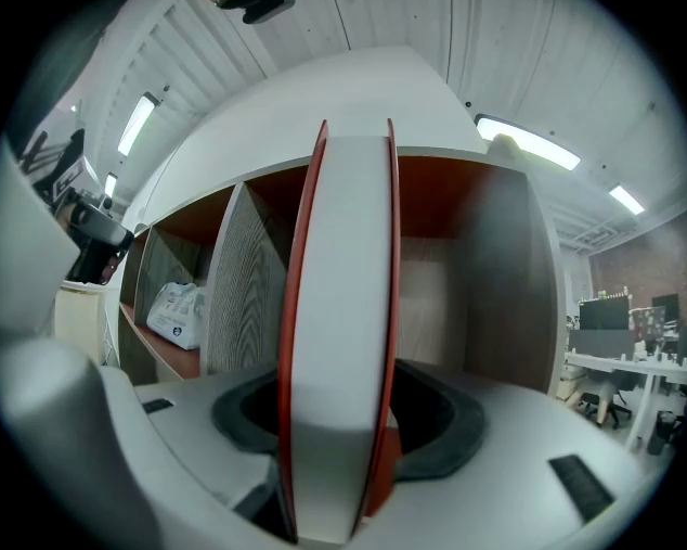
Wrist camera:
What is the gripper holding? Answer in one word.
Book
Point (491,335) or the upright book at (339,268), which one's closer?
the upright book at (339,268)
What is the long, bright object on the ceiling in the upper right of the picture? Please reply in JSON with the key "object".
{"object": "ceiling light"}
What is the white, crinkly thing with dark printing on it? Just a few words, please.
A white plastic package
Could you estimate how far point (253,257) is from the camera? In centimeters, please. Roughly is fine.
15 centimetres
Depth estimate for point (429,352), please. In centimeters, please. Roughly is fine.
18 centimetres
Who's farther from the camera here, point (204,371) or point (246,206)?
point (246,206)
